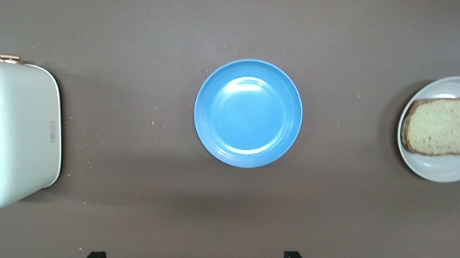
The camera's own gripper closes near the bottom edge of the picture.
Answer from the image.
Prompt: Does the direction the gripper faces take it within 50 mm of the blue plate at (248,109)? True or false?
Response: False.

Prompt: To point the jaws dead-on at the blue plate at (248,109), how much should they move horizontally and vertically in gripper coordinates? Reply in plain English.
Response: Shift 71 mm right and 92 mm up.

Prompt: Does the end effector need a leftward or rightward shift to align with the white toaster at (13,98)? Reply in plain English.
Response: I'd say left.

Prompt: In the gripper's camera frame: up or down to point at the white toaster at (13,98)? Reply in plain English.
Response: In the picture, up.

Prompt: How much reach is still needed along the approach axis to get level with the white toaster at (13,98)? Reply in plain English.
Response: Estimated 275 mm.

